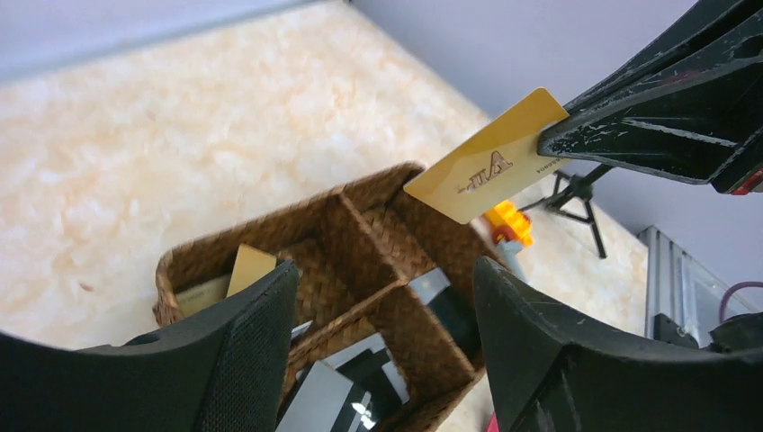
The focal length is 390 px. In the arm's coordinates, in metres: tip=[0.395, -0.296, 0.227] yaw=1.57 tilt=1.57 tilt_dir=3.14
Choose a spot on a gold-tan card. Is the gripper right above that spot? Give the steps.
Gold-tan card: at (494, 166)
Where the gripper would land: (284, 401)
Offset right in the picture ~ 0.055 m
Offset up in the picture ~ 0.067 m
Picture right, in the arm's axes = (cos(yaw), sin(yaw)) = (cos(1.57), sin(1.57)) = (0.001, 1.000)
Picture up, in the arm's axes = (-sin(yaw), cos(yaw)) = (-1.000, 0.001)
Move = offset right * picture right + offset up * picture up = 0.055 * (0.001, 1.000) + 0.067 * (-1.000, 0.001) = (-0.067, 0.055) m
Target = tip + move = (0.395, -0.296) + (-0.067, 0.055) = (0.328, -0.241) m
Length of the move = sqrt((-0.067)**2 + 0.055**2) = 0.087 m
Lined up (within 0.02 m)? 0.087 >= 0.02, so no
